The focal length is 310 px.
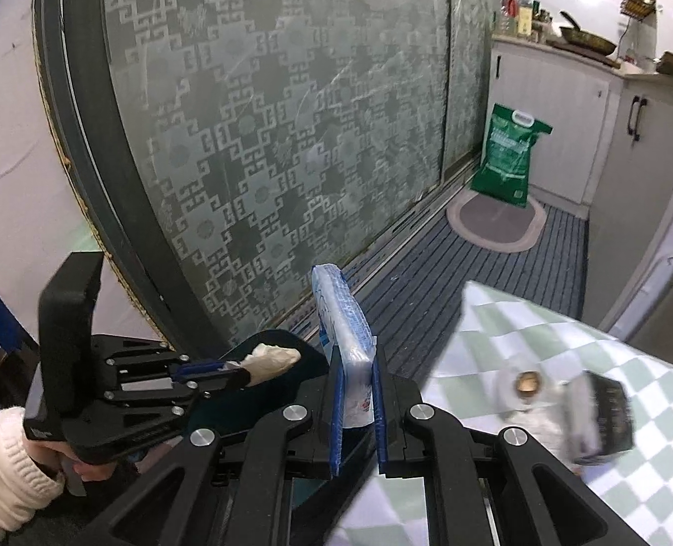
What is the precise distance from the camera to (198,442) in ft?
0.209

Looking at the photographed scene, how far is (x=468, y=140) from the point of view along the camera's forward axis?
1205mm

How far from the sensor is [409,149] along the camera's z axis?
0.766 m

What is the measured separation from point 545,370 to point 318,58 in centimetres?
52.3

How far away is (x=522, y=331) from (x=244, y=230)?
410 mm

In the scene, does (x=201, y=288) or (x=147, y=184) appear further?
(x=201, y=288)

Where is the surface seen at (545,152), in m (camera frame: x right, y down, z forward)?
(0.898, -0.533, 1.015)

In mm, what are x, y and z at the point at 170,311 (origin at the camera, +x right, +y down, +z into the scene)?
(-244, 55, 395)

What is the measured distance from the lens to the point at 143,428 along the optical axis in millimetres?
132

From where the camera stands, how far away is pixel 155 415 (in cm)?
14.7

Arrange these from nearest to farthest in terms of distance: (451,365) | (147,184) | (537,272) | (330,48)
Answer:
1. (451,365)
2. (147,184)
3. (330,48)
4. (537,272)

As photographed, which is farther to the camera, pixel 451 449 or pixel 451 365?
pixel 451 365

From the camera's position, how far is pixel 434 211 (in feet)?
3.376

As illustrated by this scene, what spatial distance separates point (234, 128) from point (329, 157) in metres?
0.220

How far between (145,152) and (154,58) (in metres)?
0.116

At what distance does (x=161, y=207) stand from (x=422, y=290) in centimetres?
70.2

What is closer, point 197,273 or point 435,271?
point 197,273

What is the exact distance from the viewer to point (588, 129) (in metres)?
0.807

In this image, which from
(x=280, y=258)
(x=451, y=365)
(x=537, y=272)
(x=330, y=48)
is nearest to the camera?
(x=451, y=365)

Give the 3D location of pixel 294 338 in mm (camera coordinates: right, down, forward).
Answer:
(-61, 94, 427)

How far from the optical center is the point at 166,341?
1.276 ft

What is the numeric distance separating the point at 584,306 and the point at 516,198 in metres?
0.634

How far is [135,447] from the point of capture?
12.0 cm
